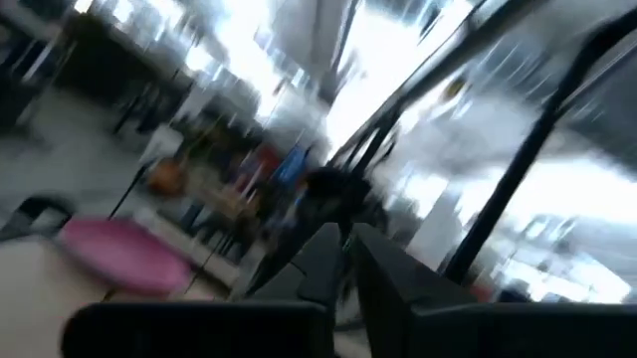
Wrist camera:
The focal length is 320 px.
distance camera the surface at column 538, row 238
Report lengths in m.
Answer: 2.951 m from the camera.
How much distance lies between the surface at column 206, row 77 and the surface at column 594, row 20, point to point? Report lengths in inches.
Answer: About 154.2 in apart.
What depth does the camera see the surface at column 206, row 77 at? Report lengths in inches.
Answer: Maybe 165.8 in.
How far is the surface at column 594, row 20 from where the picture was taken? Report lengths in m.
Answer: 1.699 m.
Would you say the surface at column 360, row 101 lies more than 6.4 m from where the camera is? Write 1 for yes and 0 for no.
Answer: 0
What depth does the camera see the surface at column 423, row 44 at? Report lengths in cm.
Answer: It's roughly 262.4 cm from the lens.
